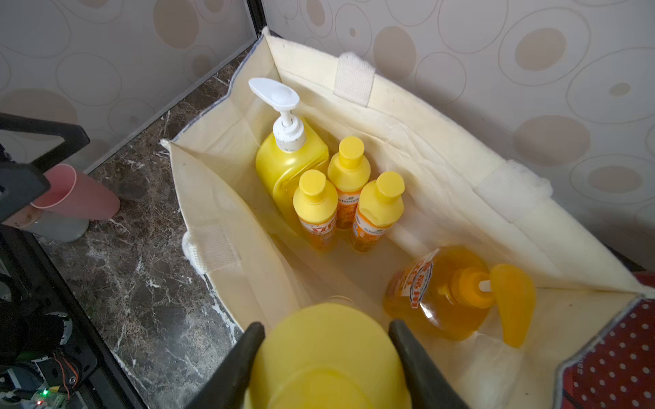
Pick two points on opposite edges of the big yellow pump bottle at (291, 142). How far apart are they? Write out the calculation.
Actual size ≈ 8.5 cm
Opposite edges: (255, 163), (313, 130)
Size in pixels = √((313 − 255)² + (163 − 130)²) = 67 px
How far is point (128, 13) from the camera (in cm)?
47.3
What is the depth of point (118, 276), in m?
0.44
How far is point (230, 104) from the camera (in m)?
0.22
